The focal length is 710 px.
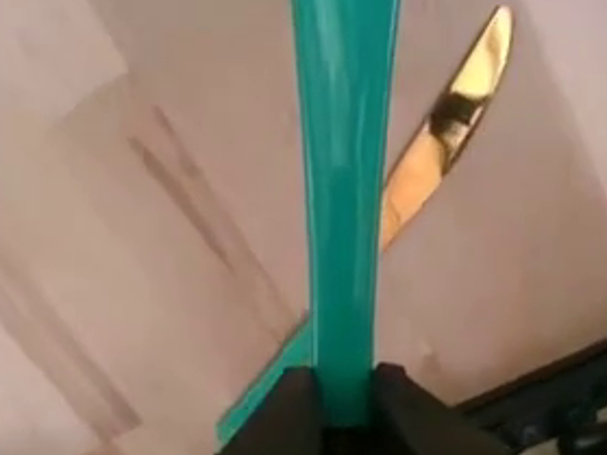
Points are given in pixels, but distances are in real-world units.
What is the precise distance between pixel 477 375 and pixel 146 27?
213 mm

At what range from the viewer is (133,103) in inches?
11.28

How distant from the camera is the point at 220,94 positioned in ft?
0.937

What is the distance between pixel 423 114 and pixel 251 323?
120mm

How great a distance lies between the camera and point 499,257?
0.313m

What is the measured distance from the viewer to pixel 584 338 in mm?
329

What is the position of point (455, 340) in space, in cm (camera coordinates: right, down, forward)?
(7.0, 5.3, 33.0)

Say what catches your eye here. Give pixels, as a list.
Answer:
- teal handle [347, 149]

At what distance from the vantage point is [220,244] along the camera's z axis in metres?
0.310

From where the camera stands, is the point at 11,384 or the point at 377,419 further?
the point at 11,384

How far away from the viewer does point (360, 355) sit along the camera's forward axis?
9.4 centimetres

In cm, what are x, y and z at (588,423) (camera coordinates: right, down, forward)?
(12.9, 8.9, 32.1)

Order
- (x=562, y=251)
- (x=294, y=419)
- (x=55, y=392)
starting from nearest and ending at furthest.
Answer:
(x=294, y=419), (x=562, y=251), (x=55, y=392)

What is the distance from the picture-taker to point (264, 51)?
0.279 meters

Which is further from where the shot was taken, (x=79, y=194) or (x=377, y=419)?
(x=79, y=194)

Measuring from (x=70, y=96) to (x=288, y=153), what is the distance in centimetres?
9.0

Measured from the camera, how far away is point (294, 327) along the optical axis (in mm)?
326

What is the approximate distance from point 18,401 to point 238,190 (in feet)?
0.519
